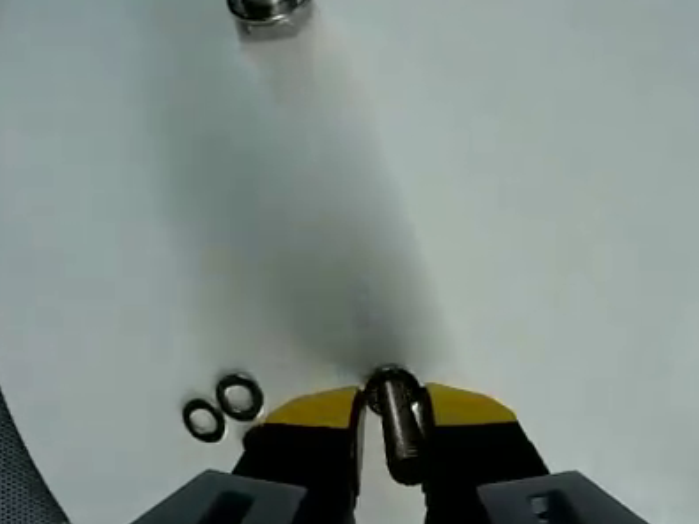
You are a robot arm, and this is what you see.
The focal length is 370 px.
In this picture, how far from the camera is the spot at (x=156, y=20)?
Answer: 5.2 in
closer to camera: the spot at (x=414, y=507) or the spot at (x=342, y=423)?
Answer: the spot at (x=342, y=423)
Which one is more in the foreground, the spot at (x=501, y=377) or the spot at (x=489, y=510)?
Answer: the spot at (x=489, y=510)
